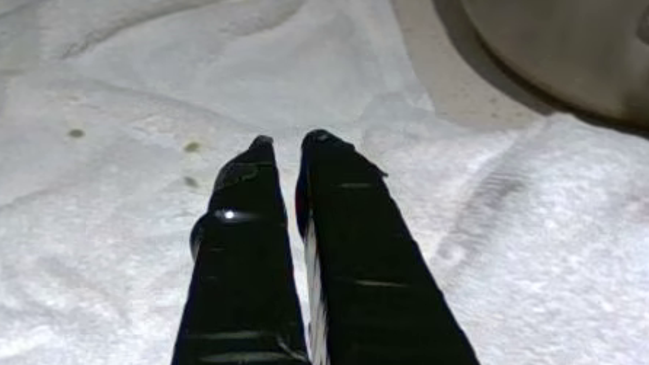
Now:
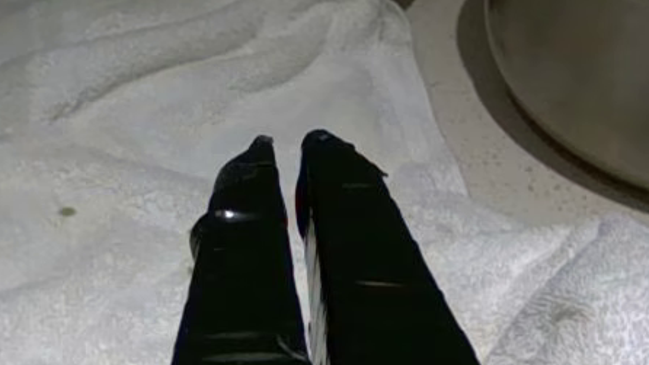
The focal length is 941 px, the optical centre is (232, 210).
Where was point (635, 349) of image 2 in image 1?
[565, 209]
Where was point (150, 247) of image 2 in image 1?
[151, 161]
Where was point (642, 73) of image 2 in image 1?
[587, 1]
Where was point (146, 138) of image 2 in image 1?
[146, 73]
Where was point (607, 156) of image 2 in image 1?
[561, 81]
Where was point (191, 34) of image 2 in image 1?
out of view
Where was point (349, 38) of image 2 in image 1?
out of view
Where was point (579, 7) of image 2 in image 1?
out of view
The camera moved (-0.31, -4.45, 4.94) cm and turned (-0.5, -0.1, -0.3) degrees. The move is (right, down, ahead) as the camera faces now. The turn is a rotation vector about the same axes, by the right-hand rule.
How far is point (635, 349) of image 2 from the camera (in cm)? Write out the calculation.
Match in image 1: (565, 209)
Lens distortion: small
Corrected for the turn = (565, 209) rotated by (0.5, 0.1, 0.3) degrees = (567, 203)
Parallax in y = 203 - 349 = -146 px
Pixels from centre = 203 - 210 = -7 px
Depth = (focal length * move down - pixels from centre * move ahead) / parallax = (941 * (-4.45) - (-7) * 4.94) / (-146) = (-4187.45 - (-34.58)) / (-146) = -4152.87 / (-146) = 28.4 cm
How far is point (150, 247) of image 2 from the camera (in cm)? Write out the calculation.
Match in image 1: (151, 161)
Lens distortion: small
Corrected for the turn = (151, 161) rotated by (0.5, 0.1, 0.3) degrees = (153, 152)
Parallax in y = 152 - 247 = -95 px
Pixels from centre = 152 - 210 = -58 px
Depth = (focal length * move down - pixels from centre * move ahead) / parallax = (941 * (-4.45) - (-58) * 4.94) / (-95) = (-4187.45 - (-286.52)) / (-95) = -3900.93 / (-95) = 41.1 cm
